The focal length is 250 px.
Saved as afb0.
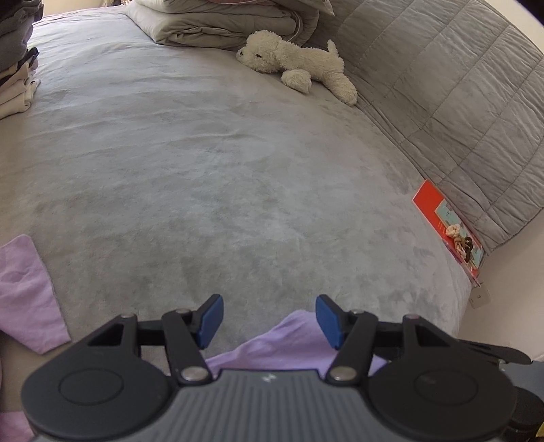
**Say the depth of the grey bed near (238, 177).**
Its depth is about 0.270 m.

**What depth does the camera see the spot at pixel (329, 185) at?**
Approximately 0.334 m.

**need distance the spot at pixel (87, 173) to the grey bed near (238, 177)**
Roughly 0.160 m in a straight line.

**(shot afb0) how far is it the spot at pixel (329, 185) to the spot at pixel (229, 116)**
~0.176 m

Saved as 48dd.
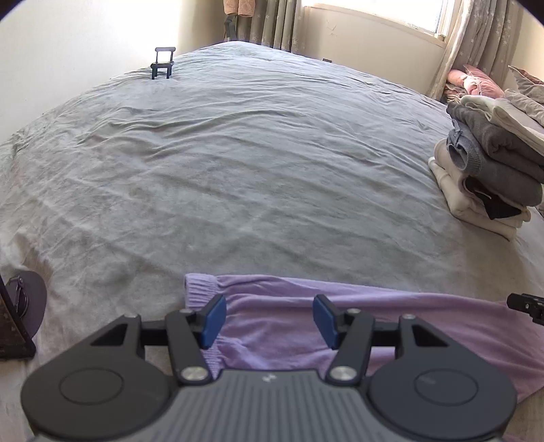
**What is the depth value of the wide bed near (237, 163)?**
Roughly 0.326 m.

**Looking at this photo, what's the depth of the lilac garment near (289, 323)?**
I'd estimate 0.178 m.

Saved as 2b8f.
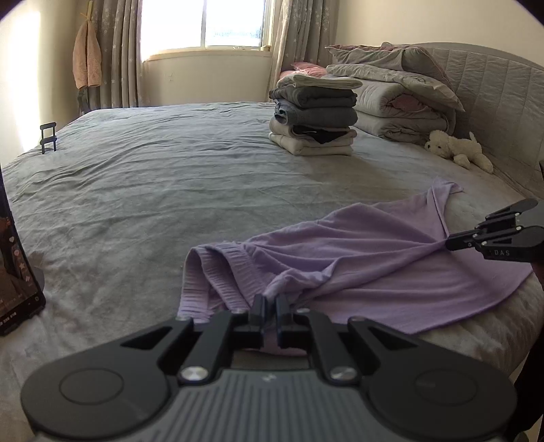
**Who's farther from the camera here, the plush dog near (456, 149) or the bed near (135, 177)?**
The plush dog sits farther back.

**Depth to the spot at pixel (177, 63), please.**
The spot at pixel (177, 63) sits about 1.926 m away.

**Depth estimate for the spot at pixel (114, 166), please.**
It's 0.457 m away.

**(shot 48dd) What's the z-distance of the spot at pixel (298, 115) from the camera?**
Maybe 0.463 m.

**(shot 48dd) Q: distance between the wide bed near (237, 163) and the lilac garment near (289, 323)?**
They're about 0.226 m apart.

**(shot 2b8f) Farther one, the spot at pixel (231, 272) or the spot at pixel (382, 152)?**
The farther one is the spot at pixel (382, 152).

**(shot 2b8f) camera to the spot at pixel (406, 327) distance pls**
Its depth is about 0.181 m.

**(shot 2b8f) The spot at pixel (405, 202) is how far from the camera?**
Somewhere near 0.381 m.

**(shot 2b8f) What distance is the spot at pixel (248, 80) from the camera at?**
Estimated at 2.175 m.

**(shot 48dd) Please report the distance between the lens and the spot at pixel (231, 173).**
0.310 m.

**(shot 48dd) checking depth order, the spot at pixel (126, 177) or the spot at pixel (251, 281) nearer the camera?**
The spot at pixel (251, 281) is nearer.

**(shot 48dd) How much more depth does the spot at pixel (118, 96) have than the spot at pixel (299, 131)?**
It's 0.088 m farther away.

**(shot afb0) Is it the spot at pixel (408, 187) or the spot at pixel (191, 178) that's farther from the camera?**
That's the spot at pixel (408, 187).

